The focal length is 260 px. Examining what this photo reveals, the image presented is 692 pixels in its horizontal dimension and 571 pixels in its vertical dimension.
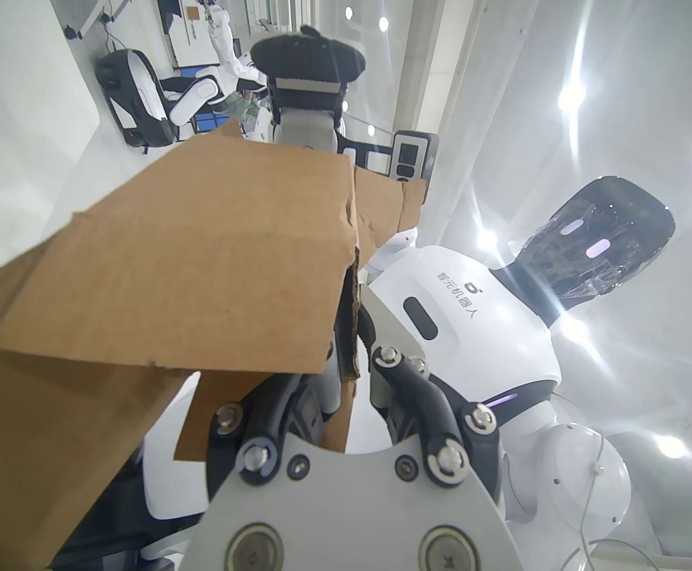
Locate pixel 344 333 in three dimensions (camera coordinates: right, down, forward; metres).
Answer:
(-0.003, 0.020, 0.108)

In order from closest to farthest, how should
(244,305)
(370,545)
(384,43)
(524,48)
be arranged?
(370,545), (244,305), (524,48), (384,43)

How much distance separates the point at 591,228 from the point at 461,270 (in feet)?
0.730

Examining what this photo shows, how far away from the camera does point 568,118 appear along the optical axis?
3295mm

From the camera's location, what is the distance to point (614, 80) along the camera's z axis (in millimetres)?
2680

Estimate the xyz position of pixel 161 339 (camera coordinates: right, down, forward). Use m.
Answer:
(-0.051, 0.014, 0.066)

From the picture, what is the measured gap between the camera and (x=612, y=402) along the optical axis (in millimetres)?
3041

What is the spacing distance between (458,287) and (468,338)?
7.2cm

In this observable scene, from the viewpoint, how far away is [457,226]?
16.520 ft

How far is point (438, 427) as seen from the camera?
0.063 metres

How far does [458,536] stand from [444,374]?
28.6 cm

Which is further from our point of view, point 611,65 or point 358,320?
point 611,65

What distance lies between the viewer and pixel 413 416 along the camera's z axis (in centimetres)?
7.0

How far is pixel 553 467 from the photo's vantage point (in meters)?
0.275

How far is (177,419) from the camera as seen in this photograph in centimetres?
35.0

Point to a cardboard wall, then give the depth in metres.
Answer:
(349, 346), 0.111 metres

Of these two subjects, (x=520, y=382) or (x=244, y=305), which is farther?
(x=520, y=382)

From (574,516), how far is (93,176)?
2.369 meters
